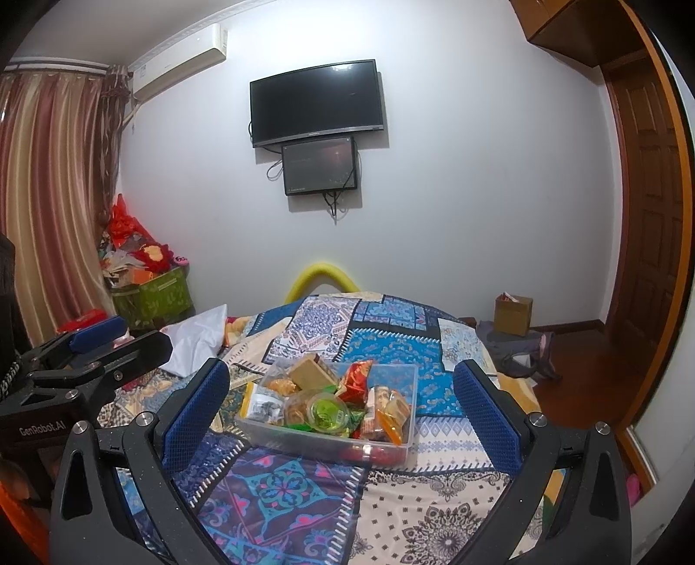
Looking at this photo, what's the depth of the surface at (424, 141) in m? Number only.

1.22

Judging from the image, how far is the surface at (460, 303) from the surface at (424, 141) in m? Number only.

0.95

Measure the straight-line distance from the surface at (222, 175) to the surface at (283, 184). Answer in m. Number only.

0.42

Please report the distance between the lens and the surface at (551, 217). Answer in m. Number only.

1.21

depth of the surface at (283, 184)
Answer in m. Number only.

1.42

